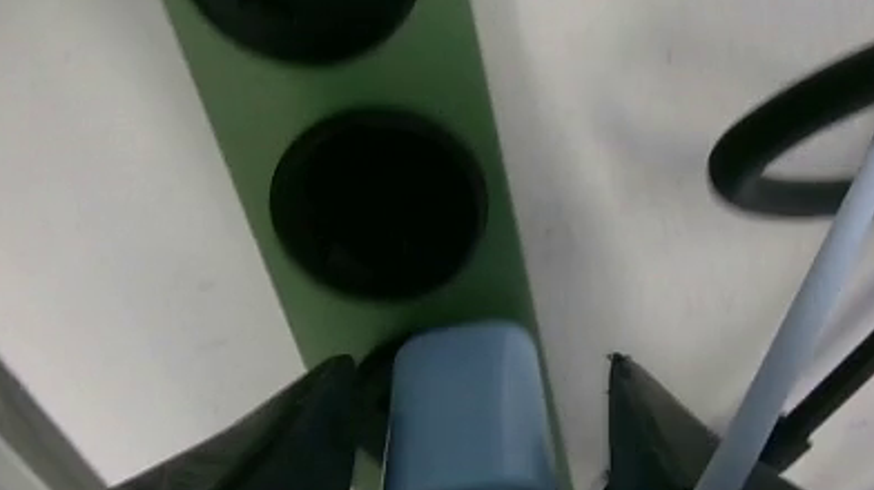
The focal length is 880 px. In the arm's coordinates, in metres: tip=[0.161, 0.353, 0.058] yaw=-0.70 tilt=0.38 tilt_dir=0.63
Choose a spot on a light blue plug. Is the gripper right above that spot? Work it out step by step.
Light blue plug: pixel (471, 473)
Going straight down, the gripper lands at: (479, 378)
Error right in the picture ≈ -0.002 m
Error up in the picture ≈ -0.001 m
Picture right, in the arm's axes = (cos(yaw), sin(yaw)) = (cos(-0.70), sin(-0.70)) = (0.765, -0.644)
Picture up, in the arm's axes = (-sin(yaw), cos(yaw)) = (0.644, 0.765)
Move = error right · picture right + error up · picture up = -0.002 · (0.765, -0.644) + (-0.001) · (0.644, 0.765) = (-0.002, 0.001) m
New position = tip + move = (0.161, 0.353) + (-0.002, 0.001) = (0.159, 0.354) m
Length of the move = √((-0.002)² + 0.001²) = 0.002 m
Lined up (within 0.02 m)? 0.002 < 0.02, so yes
